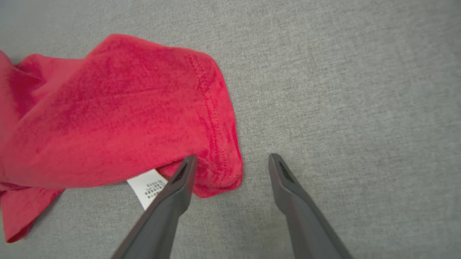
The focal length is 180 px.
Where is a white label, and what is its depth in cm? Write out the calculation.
Pixel: (146, 187)
Opposite edges: (136, 195), (164, 177)
Size in pixels = sqrt((164 - 136)**2 + (195 - 177)**2) = 33 px
Real size ~ 2.2 cm
Depth = focal length * real size / size in pixels = 180 * 2.2 / 33 = 12.0 cm
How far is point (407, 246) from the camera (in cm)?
8.4
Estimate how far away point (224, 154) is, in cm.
11.0
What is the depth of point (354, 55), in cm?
10.2
